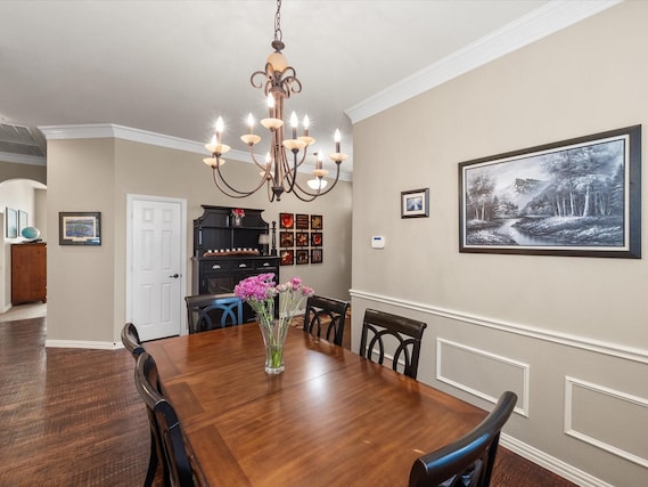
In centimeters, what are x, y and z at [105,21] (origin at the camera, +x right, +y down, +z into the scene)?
(-141, -144, 208)

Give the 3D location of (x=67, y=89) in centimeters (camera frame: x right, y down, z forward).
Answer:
(-242, -146, 306)

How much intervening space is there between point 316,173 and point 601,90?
1.63 m

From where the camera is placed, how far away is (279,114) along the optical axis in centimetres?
169

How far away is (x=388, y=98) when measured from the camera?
2.84 metres

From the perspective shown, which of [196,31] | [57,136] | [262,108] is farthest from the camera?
[57,136]

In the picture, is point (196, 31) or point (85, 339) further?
point (85, 339)

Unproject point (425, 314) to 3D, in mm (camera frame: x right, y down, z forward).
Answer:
(847, 587, 2544)

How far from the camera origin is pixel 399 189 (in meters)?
2.79

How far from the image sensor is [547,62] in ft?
5.99

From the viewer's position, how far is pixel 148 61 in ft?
8.26

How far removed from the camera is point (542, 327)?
1851 millimetres

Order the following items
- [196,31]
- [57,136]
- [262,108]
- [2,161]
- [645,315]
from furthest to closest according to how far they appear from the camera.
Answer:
[2,161], [57,136], [262,108], [196,31], [645,315]

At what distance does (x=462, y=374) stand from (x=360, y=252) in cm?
146

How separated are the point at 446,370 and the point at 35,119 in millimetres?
5191

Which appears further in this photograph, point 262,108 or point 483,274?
point 262,108

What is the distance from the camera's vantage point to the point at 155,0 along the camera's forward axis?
6.15ft

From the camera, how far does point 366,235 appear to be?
3154mm

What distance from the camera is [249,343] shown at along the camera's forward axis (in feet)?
6.63

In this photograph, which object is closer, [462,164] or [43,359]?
[462,164]

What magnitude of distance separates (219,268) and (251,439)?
3724mm

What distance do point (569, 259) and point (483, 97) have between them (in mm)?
1233

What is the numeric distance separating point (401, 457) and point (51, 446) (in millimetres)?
2560
